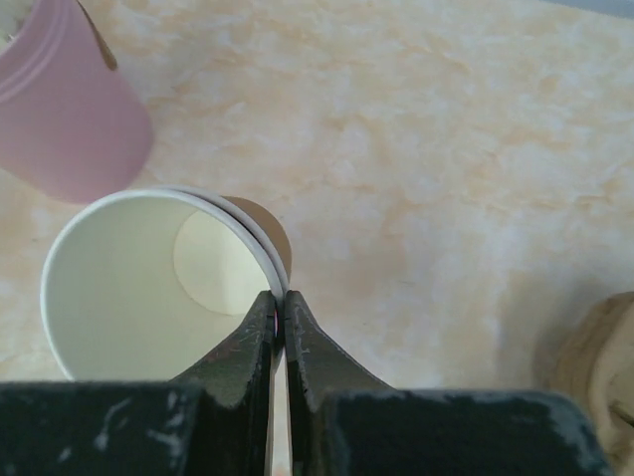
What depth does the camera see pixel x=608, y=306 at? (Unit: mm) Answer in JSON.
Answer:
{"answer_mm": 269}
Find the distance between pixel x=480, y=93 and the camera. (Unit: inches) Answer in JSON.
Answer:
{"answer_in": 14.3}
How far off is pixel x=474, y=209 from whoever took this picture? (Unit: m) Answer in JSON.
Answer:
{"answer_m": 0.340}
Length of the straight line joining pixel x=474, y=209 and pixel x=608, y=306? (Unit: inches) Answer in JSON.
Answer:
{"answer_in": 4.4}
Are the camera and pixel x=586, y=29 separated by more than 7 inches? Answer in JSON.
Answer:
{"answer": true}
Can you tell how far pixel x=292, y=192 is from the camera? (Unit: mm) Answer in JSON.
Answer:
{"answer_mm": 334}
